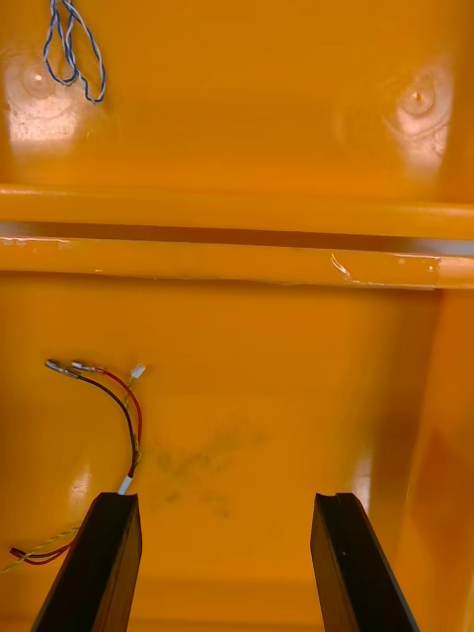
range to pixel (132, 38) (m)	0.205
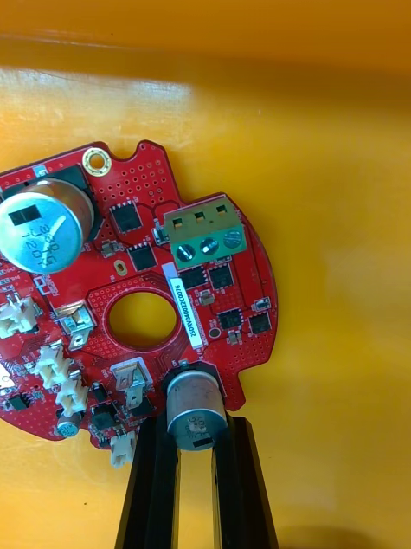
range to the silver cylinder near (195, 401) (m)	0.090
